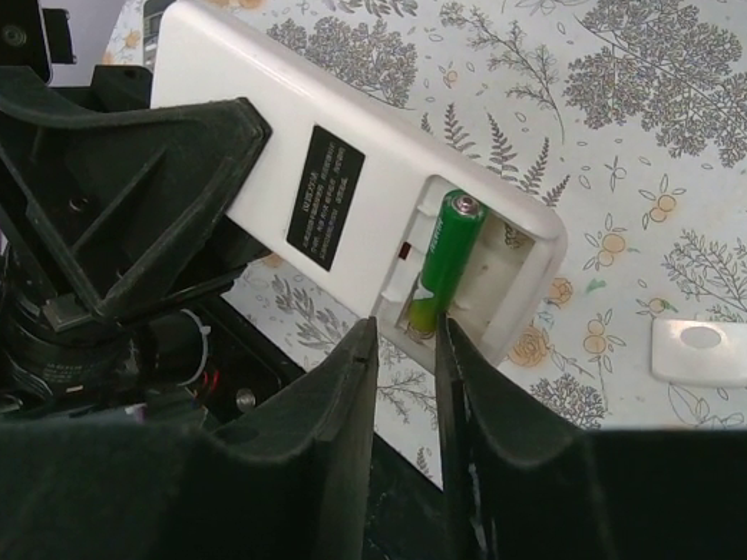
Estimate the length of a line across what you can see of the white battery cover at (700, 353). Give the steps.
Physical size ≈ 3.6 cm
Endpoints: (698, 386), (703, 320)
Size in the image = √((703 − 698)² + (386 − 320)²) = 66 px
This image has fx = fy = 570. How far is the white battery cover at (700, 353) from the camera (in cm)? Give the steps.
Depth = focal length × physical size ÷ size in the image = 570 × 3.6 ÷ 66 = 31.1 cm
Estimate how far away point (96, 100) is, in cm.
22.3
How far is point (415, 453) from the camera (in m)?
0.39
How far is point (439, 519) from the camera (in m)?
0.38
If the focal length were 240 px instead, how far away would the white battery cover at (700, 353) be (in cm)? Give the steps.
Depth = focal length × physical size ÷ size in the image = 240 × 3.6 ÷ 66 = 13.1 cm
